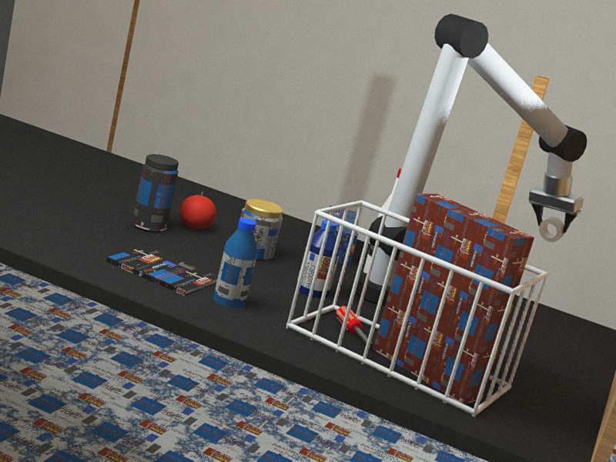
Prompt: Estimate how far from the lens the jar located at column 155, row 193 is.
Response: 2.0 m.

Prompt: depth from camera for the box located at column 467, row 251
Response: 1.5 m.

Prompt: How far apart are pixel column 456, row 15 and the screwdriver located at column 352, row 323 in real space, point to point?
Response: 0.6 m.

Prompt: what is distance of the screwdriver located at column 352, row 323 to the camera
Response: 1.7 m.

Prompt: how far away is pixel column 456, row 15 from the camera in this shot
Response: 1.8 m.

